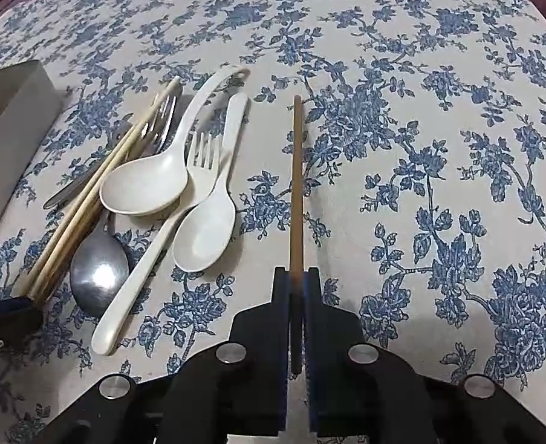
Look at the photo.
the spot at (201,329) depth (from camera): 18.6 centimetres
the spot at (522,16) depth (from camera): 31.5 centimetres
the spot at (289,157) depth (from camera): 24.0 centimetres
the spot at (115,280) depth (from camera): 20.2 centimetres
the spot at (133,58) depth (from camera): 34.8 centimetres
